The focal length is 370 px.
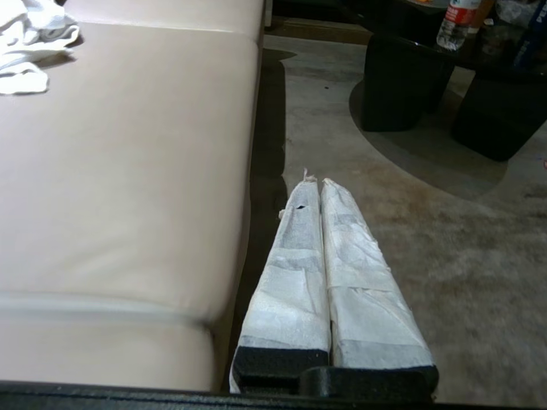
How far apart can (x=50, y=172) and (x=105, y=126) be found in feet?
0.359

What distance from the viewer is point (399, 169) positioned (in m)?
1.227

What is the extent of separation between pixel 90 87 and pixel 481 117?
4.032ft

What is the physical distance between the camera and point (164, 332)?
1.063ft

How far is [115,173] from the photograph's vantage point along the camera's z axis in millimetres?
458

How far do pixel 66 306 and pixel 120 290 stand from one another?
47 millimetres

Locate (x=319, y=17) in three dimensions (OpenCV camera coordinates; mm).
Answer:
(282, -1151, 2265)

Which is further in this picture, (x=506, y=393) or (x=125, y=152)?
(x=506, y=393)

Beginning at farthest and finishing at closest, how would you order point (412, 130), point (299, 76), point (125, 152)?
point (299, 76)
point (412, 130)
point (125, 152)

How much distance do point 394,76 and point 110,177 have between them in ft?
3.382

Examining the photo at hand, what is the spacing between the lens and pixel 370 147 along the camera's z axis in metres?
1.309

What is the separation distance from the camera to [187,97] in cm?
61.1

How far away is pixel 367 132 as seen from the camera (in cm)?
138.3

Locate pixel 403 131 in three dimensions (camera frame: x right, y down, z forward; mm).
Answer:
(501, -283, 1407)

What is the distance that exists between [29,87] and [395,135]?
1161mm

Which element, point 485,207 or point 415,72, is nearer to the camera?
point 485,207

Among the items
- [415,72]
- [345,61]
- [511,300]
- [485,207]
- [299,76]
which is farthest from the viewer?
[345,61]

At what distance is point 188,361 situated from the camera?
0.311 m

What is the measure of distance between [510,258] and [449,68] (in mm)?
814

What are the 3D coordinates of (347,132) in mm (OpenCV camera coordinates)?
(275, -270, 1371)

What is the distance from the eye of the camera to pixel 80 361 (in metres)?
0.301

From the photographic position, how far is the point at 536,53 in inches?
37.46

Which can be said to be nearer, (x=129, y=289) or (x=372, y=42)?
(x=129, y=289)
